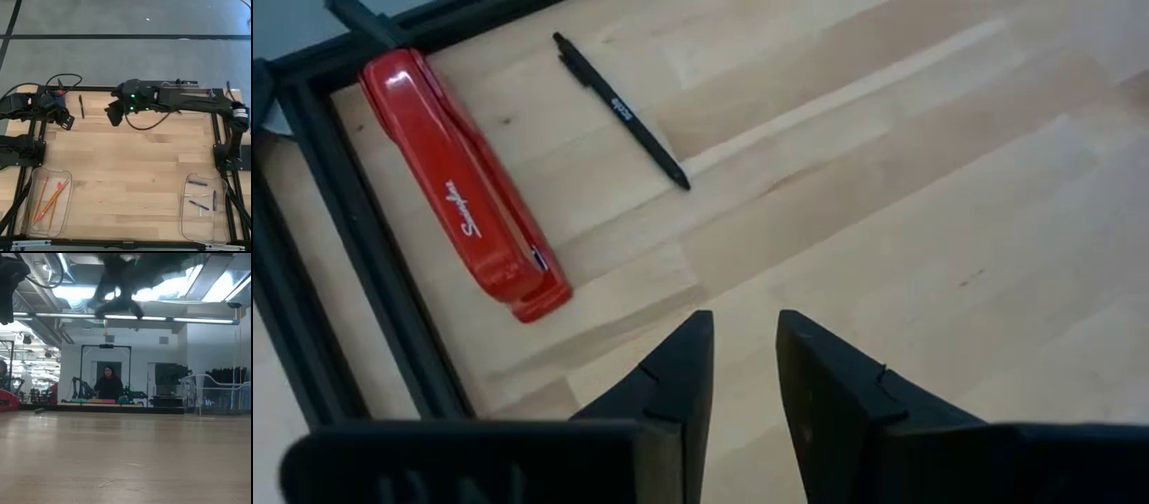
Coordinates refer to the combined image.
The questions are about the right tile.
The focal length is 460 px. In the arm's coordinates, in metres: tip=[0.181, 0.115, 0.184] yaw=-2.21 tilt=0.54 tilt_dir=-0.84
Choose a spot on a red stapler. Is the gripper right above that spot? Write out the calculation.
Red stapler: pixel (463, 183)
Going straight down, the gripper lands at: (684, 338)
Gap right in the picture ≈ -0.128 m
Gap up in the picture ≈ 0.085 m
Picture right, in the arm's axes = (cos(yaw), sin(yaw)) = (cos(-2.21), sin(-2.21)) = (-0.597, -0.803)
Picture up, in the arm's axes = (-sin(yaw), cos(yaw)) = (0.803, -0.597)
Move = gap right × picture right + gap up × picture up = -0.128 × (-0.597, -0.803) + 0.085 × (0.803, -0.597) = (0.145, 0.052) m
New position = tip + move = (0.181, 0.115) + (0.145, 0.052) = (0.326, 0.167) m
Distance to move = √(0.145² + 0.052²) = 0.154 m
Lined up (within 0.02 m)? 0.154 ≥ 0.02, so no
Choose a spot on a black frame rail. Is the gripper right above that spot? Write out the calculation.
Black frame rail: pixel (350, 252)
Going straight down, the gripper lands at: (684, 338)
Gap right in the picture ≈ -0.209 m
Gap up in the picture ≈ 0.051 m
Picture right, in the arm's axes = (cos(yaw), sin(yaw)) = (cos(-2.21), sin(-2.21)) = (-0.597, -0.803)
Picture up, in the arm's axes = (-sin(yaw), cos(yaw)) = (0.803, -0.597)
Move = gap right × picture right + gap up × picture up = -0.209 × (-0.597, -0.803) + 0.051 × (0.803, -0.597) = (0.166, 0.137) m
New position = tip + move = (0.181, 0.115) + (0.166, 0.137) = (0.347, 0.252) m
Distance to move = √(0.166² + 0.137²) = 0.215 m
Lined up (within 0.02 m)? 0.215 ≥ 0.02, so no
